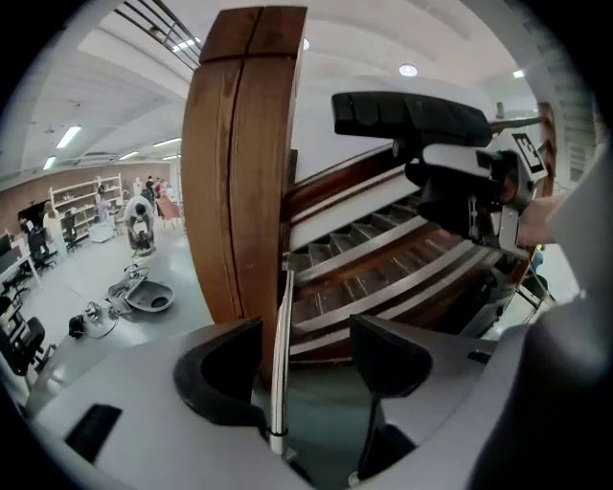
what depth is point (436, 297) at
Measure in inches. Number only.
21.8
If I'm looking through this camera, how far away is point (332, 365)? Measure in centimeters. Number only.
71.6
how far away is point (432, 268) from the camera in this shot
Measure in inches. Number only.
14.3
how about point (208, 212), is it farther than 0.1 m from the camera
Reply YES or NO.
YES
